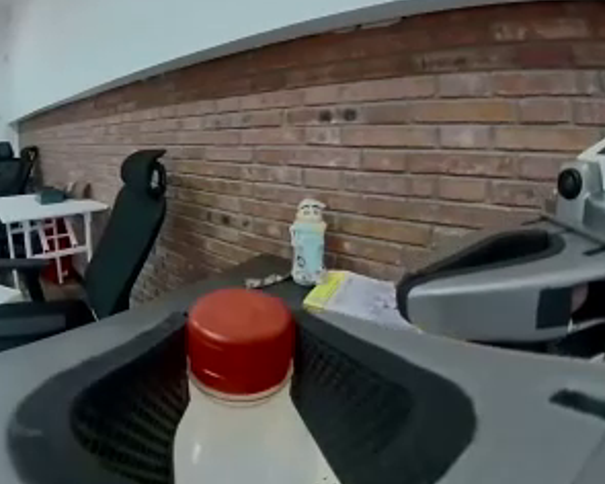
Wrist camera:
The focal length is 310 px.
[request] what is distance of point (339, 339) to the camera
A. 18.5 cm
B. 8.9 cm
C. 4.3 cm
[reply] B
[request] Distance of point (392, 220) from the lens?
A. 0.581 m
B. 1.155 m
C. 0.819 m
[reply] C
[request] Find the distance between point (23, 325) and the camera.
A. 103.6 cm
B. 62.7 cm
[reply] B
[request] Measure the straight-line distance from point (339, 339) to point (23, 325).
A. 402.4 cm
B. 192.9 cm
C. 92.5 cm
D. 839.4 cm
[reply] C
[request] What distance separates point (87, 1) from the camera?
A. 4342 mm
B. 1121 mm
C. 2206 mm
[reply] B
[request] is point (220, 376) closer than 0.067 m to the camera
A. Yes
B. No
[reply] B
